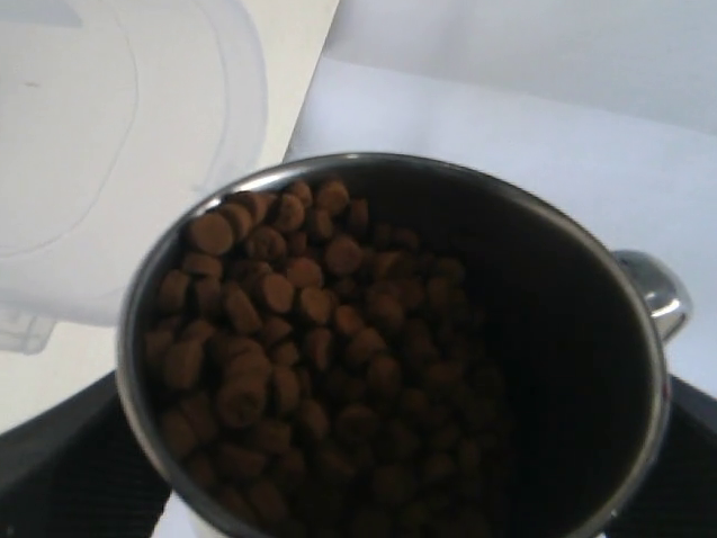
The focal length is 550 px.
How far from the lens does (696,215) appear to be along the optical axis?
0.37 metres

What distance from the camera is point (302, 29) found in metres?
0.48

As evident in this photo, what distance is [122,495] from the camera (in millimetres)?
88

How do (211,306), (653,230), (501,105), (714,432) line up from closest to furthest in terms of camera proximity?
(714,432) → (211,306) → (653,230) → (501,105)

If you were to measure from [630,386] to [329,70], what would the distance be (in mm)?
469

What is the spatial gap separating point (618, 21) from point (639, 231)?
16.5 cm

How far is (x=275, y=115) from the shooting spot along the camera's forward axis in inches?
18.86

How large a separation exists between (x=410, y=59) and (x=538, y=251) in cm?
40.0

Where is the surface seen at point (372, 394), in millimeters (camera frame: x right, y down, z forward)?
(2, 22, 97)

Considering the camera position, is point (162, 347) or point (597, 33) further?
point (597, 33)

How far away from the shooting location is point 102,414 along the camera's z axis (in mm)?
81

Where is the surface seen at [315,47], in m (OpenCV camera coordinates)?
(-0.039, -0.203, 0.504)

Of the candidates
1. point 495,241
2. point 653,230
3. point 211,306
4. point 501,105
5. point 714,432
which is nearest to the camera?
point 714,432

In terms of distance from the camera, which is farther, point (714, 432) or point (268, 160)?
point (268, 160)

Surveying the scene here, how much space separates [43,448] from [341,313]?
2.09 inches

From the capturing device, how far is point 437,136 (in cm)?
44.7

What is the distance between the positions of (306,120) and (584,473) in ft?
1.50

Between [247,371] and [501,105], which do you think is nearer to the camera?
[247,371]

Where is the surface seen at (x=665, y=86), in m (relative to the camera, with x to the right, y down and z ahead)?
(0.217, -0.129, 0.391)

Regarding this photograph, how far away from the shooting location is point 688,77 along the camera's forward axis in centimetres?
38.7

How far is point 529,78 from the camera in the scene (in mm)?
429

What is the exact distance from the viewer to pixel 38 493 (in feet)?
0.23

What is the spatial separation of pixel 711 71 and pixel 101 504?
1.463 ft
